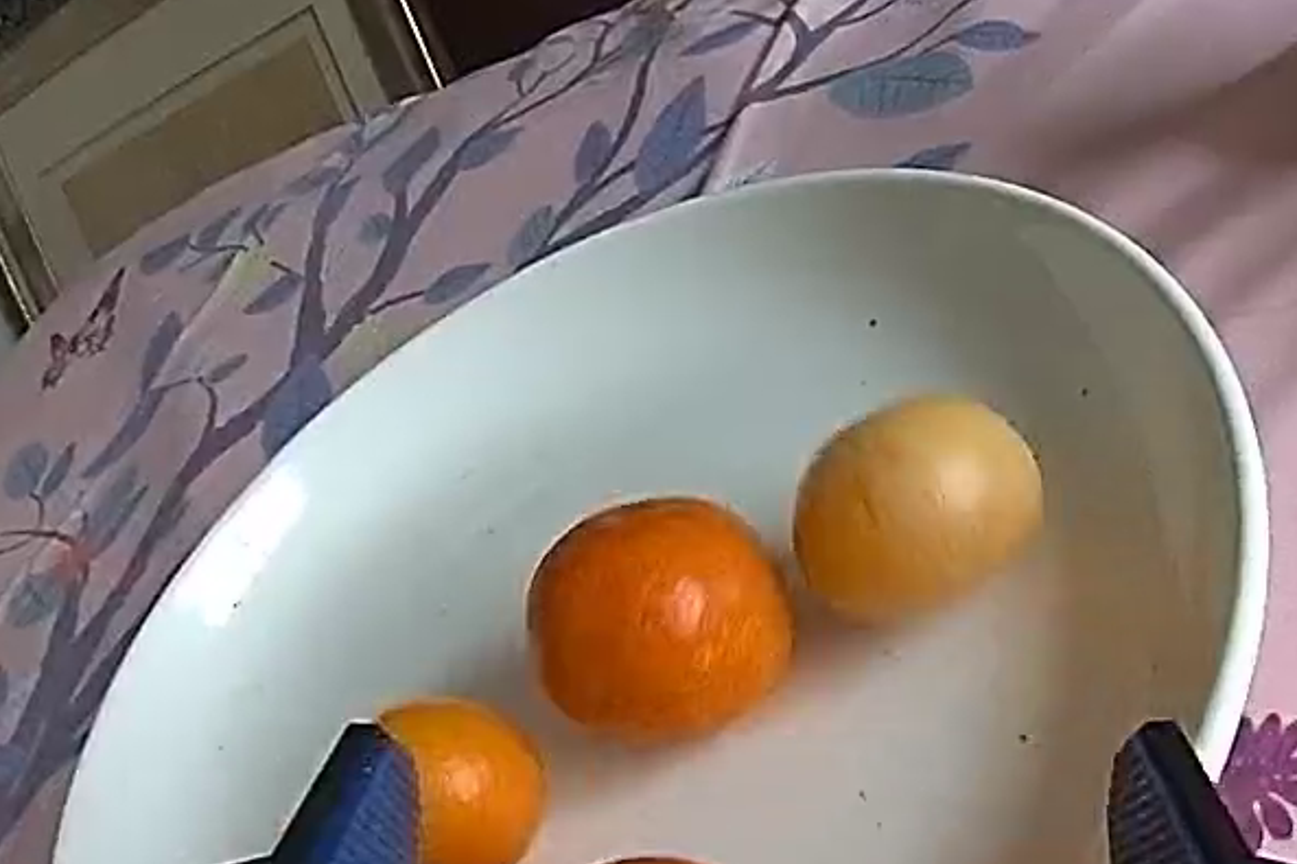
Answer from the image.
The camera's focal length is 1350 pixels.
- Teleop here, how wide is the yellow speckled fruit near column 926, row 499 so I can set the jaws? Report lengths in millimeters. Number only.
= 45
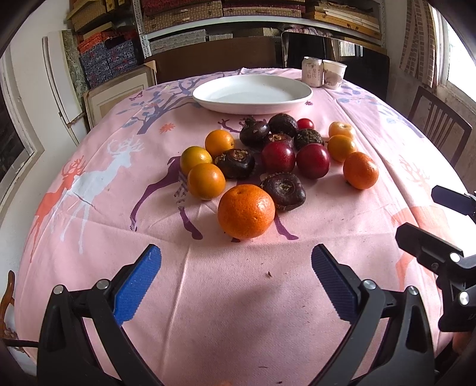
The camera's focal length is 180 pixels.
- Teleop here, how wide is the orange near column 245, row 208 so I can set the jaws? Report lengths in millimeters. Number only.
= 43
